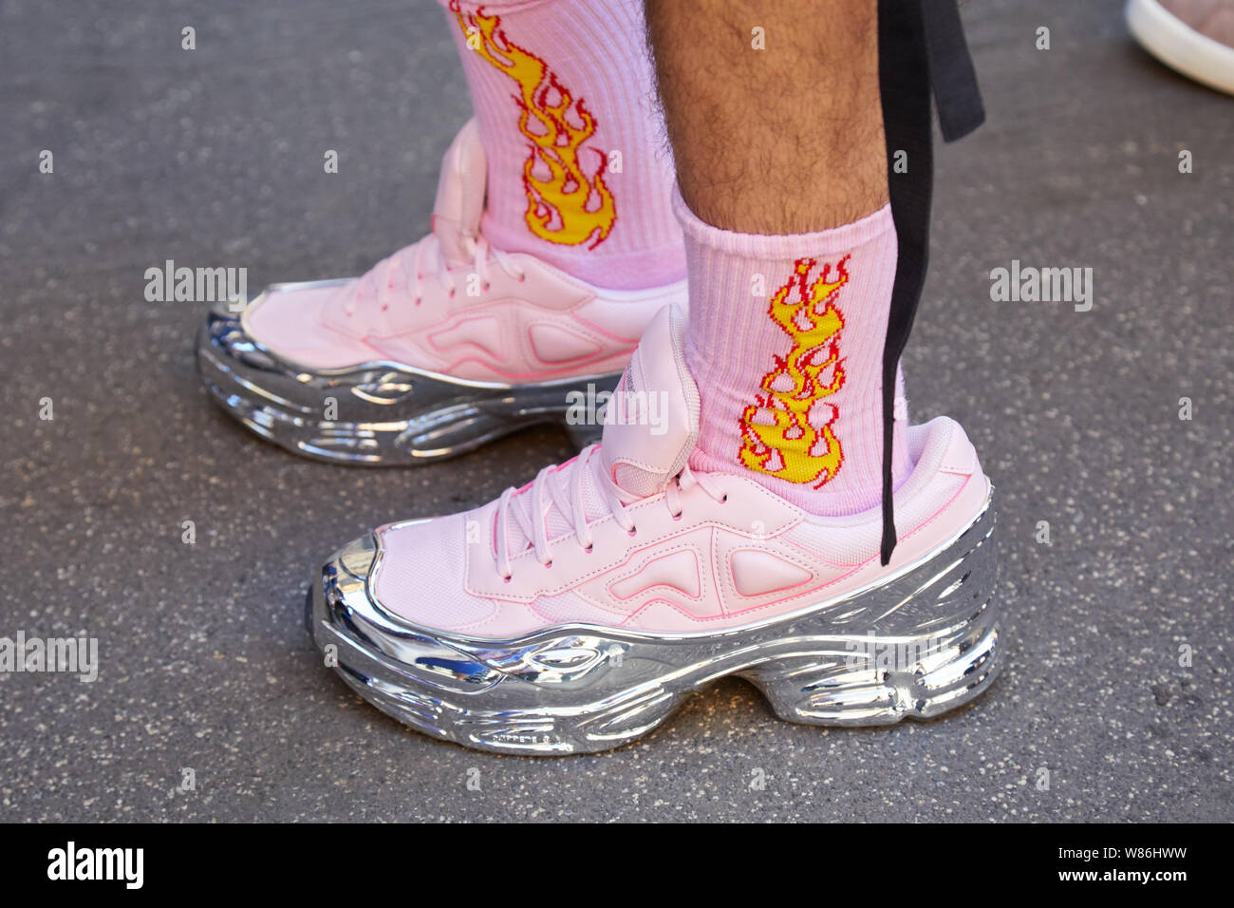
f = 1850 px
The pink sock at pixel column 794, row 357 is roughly 8.3 cm across.
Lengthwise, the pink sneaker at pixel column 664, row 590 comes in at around 31.8 cm.
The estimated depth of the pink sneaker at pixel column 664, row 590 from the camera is 84.2 cm.
